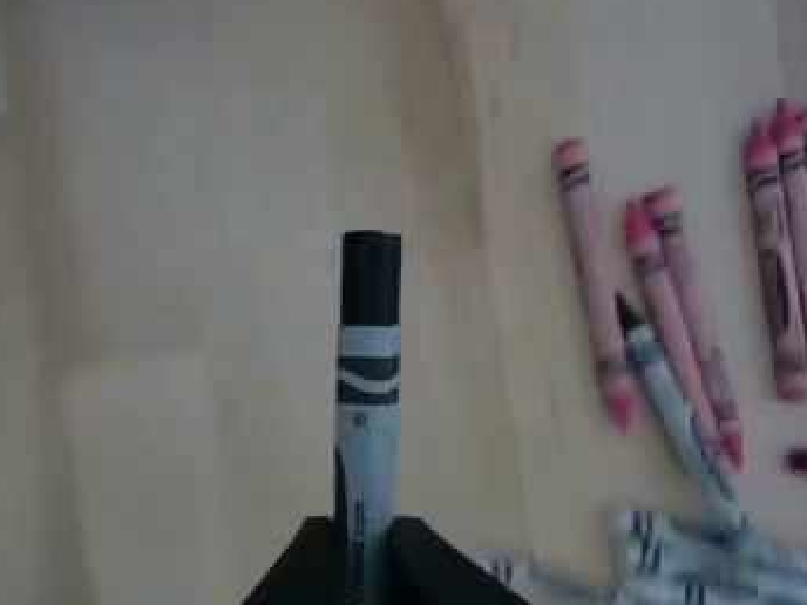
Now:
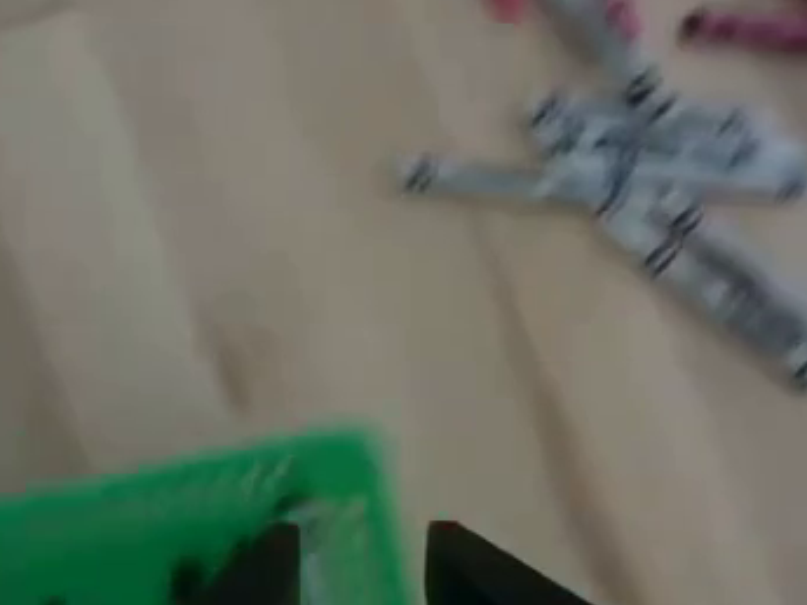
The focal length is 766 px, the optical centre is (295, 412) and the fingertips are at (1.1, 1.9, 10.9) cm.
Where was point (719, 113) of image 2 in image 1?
[803, 564]
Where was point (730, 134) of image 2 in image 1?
out of view
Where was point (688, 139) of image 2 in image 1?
[767, 587]
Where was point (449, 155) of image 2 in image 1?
[525, 564]
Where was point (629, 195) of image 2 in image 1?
out of view
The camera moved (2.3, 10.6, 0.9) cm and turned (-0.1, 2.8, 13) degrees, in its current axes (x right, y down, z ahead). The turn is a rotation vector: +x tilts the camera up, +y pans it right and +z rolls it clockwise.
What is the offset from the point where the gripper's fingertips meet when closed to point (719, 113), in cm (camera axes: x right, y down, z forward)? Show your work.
Match in image 1: (803, 564)
Lens distortion: small
With the camera's turn undone = (803, 564) rotated by (0.1, -2.8, -13) degrees = (771, 448)
Disparity in y = 448 - 113 = 335 px
Pixels from centre = 448 - 412 = 36 px
Depth = (focal length · move down - pixels from centre · move ahead) / disparity = (766 · 10.6 - 36 · 0.9) / 335 = (8119.6 - 32.4) / 335 = 8087.2 / 335 = 24.1 cm
Right of the camera ≈ 13.5 cm
Down from the camera ≈ -9.5 cm
Offset = (right, down, depth) - fingertips = (13.5, -9.5, 24.1) - (1.1, 1.9, 10.9) = (12.4, -11.4, 13.2) cm
Would closing now pinch that exact spot? no
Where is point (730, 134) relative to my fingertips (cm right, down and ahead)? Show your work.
Match in image 1: out of view, so can't triangulate
Depth by eye ≈ 23.8 cm
Right of the camera ≈ 13.7 cm
Down from the camera ≈ -8.7 cm
Offset = (right, down, depth) - fingertips = (13.7, -8.7, 23.8) - (1.1, 1.9, 10.9) = (12.6, -10.6, 12.9) cm
Would closing now pinch that exact spot? no
